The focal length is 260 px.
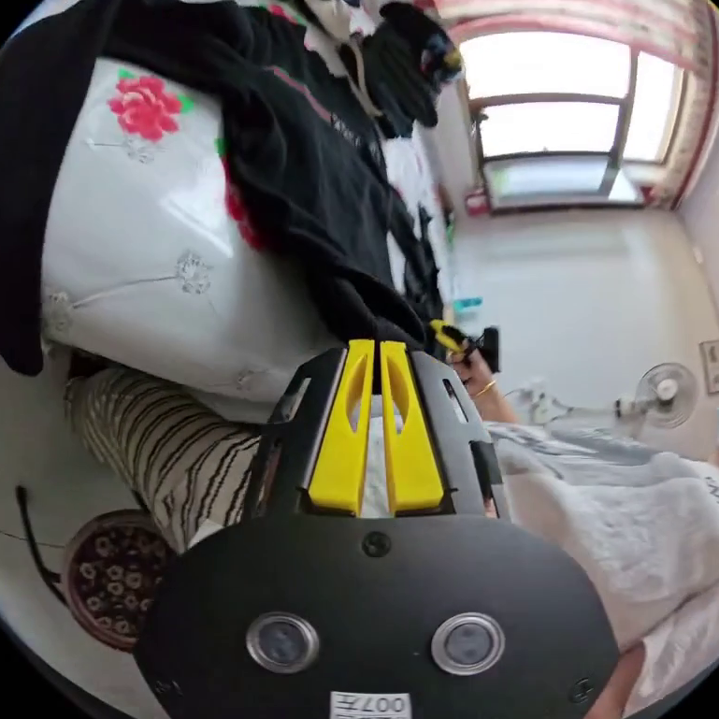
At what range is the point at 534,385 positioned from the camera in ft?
5.559

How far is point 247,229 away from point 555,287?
2.244m

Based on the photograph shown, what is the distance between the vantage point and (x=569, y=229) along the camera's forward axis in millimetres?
1610

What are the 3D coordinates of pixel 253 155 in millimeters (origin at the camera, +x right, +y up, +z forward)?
(-117, 211, 215)

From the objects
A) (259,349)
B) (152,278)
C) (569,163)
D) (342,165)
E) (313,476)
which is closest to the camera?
(313,476)

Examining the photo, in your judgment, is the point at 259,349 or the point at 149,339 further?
the point at 259,349

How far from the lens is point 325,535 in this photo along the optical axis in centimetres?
5.1

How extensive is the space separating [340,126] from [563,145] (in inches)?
100.32

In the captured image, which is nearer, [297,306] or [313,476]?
[313,476]

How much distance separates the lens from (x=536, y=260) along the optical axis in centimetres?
174.8

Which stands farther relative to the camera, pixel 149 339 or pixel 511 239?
pixel 511 239

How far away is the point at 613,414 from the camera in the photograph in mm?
1372

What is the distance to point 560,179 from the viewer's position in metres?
1.655

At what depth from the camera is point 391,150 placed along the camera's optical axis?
70.7 centimetres

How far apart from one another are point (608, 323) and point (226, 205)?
2.410 metres

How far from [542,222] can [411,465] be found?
255.1 centimetres

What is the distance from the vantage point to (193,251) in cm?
17.8

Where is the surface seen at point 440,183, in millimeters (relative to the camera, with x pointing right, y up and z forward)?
(665, 1473, 1834)

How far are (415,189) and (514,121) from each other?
62.65 inches

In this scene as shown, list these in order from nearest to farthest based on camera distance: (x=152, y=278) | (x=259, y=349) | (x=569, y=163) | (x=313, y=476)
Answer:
(x=313, y=476)
(x=152, y=278)
(x=259, y=349)
(x=569, y=163)

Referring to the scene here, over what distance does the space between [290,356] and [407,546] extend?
0.263 m

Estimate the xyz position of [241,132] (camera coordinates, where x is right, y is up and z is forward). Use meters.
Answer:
(-0.129, 0.230, 0.194)

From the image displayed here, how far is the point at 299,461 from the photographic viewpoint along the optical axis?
2.83 inches
